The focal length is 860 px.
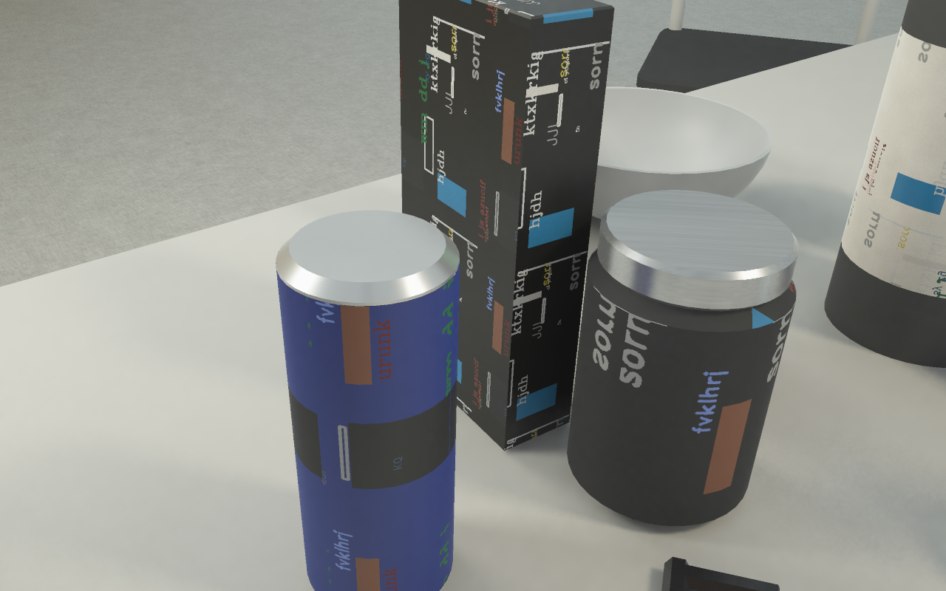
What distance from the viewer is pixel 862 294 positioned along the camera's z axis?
0.445 m

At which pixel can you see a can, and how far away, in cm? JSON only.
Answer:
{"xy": [372, 397], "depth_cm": 24.4}

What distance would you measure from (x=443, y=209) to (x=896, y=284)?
0.235m

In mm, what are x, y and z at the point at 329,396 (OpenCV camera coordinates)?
(-41, 29, 246)

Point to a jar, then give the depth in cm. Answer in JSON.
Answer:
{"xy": [678, 353], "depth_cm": 29.1}

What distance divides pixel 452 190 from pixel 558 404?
0.106 m

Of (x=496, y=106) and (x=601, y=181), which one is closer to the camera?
(x=496, y=106)

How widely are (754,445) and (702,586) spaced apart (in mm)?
57

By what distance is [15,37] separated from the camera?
11.065ft

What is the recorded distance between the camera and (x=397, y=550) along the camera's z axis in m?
0.277

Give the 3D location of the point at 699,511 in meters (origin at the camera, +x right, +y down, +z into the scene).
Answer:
(0.086, 0.082, 0.328)

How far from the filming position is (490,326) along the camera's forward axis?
354mm

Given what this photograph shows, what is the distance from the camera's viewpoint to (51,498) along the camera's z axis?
13.48 inches

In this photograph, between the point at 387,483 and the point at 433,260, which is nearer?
the point at 433,260

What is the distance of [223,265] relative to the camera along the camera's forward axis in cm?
50.8

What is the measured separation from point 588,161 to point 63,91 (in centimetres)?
291.9

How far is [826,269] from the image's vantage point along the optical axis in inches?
20.69

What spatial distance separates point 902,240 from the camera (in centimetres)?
41.8

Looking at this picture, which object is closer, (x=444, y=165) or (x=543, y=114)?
(x=543, y=114)
